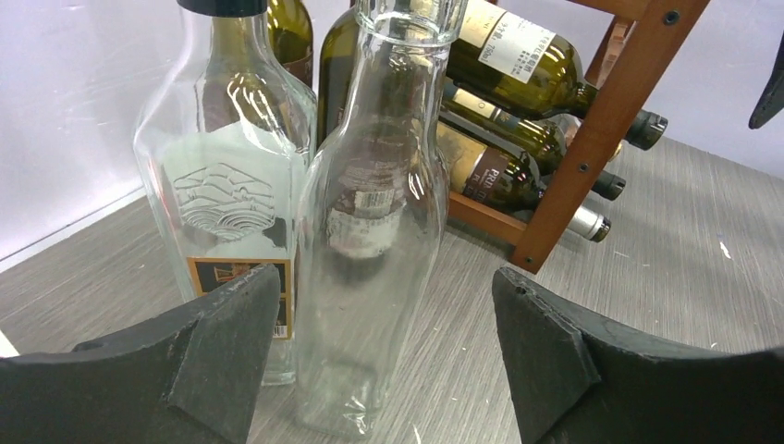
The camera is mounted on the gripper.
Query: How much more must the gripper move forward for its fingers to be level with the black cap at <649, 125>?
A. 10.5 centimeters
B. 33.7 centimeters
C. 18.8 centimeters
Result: C
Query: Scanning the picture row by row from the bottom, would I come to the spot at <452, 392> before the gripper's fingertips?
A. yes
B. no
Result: A
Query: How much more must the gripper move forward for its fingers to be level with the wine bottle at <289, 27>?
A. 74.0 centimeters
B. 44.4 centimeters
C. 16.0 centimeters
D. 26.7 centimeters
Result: C
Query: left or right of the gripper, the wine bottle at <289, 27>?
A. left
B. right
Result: A
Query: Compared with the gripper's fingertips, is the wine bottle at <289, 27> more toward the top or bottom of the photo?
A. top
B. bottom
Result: A
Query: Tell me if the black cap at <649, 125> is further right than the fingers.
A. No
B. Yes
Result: B
